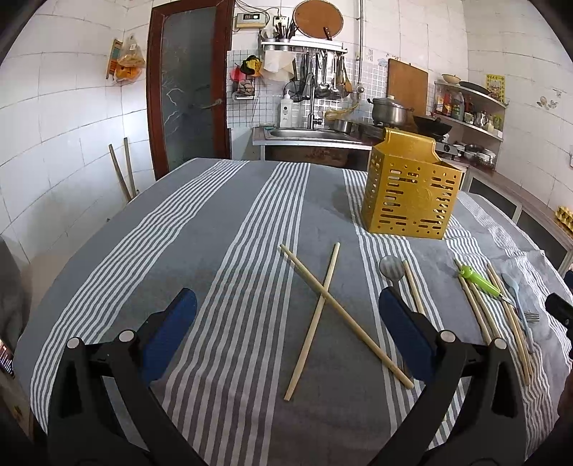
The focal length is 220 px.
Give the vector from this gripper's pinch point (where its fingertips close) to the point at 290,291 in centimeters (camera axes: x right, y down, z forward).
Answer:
(0.5, 3.2, 10.0)

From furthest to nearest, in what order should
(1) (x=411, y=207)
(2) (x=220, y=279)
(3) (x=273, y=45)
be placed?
(3) (x=273, y=45)
(1) (x=411, y=207)
(2) (x=220, y=279)

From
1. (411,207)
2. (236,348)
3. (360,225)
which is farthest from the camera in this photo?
(360,225)

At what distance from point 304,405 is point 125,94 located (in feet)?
6.481

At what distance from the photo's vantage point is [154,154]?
1.447 meters

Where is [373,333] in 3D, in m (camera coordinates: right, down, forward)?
(0.085, 0.102, 0.186)

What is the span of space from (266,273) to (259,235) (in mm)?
76

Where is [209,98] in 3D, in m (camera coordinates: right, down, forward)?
(-0.544, -0.929, 1.308)

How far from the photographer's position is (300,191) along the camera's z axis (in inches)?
17.71

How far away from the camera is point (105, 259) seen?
237 millimetres

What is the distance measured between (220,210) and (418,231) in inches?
13.48

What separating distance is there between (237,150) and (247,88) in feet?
1.615

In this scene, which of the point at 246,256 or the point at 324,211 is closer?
the point at 246,256

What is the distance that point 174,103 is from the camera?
1286 mm

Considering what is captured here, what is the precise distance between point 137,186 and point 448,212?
197.7cm

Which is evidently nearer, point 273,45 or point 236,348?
point 236,348

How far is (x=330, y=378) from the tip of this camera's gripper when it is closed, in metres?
0.097

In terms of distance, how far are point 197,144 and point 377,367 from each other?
5.580 ft

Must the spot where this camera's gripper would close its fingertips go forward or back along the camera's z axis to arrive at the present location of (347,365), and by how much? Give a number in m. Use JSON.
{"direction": "forward", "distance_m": 0.028}

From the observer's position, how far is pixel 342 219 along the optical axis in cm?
36.7

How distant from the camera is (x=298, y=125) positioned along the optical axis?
4.737ft

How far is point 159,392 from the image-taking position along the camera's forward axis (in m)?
0.119

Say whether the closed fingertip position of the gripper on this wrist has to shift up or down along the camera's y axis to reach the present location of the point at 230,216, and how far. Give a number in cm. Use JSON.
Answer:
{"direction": "up", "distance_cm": 5.5}

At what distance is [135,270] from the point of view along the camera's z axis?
9.14 inches

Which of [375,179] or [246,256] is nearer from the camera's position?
[246,256]

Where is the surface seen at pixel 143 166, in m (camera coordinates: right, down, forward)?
(-1.148, -0.501, 1.462)

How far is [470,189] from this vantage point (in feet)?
3.950
